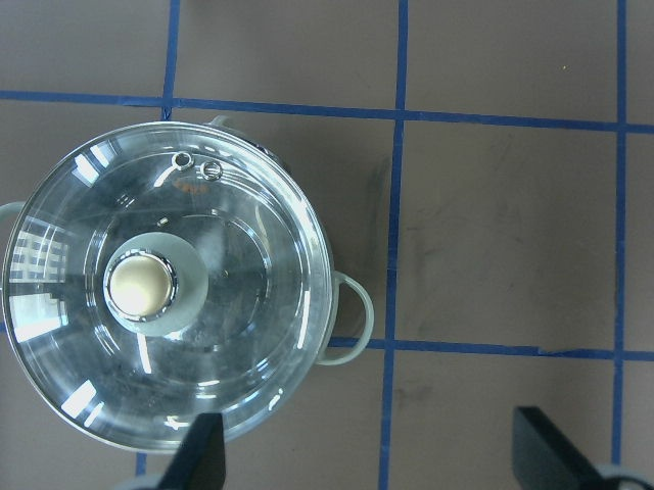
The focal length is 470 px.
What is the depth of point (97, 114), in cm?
48.7
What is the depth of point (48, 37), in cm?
48.9
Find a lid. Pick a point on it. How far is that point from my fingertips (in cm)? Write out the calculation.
Where the fingertips would meet: at (365, 419), depth ≈ 16.0 cm
Lid: at (167, 291), depth ≈ 28.5 cm
Ahead = object depth - fingertip depth = 28.5 - 16.0 = 12.5 cm
Right of the fingertips ≈ -11.1 cm
Down from the fingertips ≈ -3.0 cm
Total distance = sqrt(ahead^2 + right^2 + down^2) = sqrt(12.5^2 + (-11.1)^2 + (-3.0)^2) = 17.0 cm
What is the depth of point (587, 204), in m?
0.49
